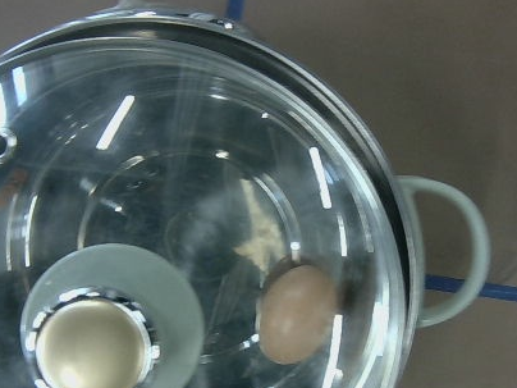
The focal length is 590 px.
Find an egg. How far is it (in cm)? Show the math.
Location: (298, 305)
Endpoints: (298, 265), (298, 361)
Span in pixels = 361 − 265 = 96 px
True span ≈ 5.1 cm
Distance from the camera = focal length × true span / span in pixels = 590 × 5.1 / 96 = 31.3 cm
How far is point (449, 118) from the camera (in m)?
0.380
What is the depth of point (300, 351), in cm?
31.5
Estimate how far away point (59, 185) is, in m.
0.295
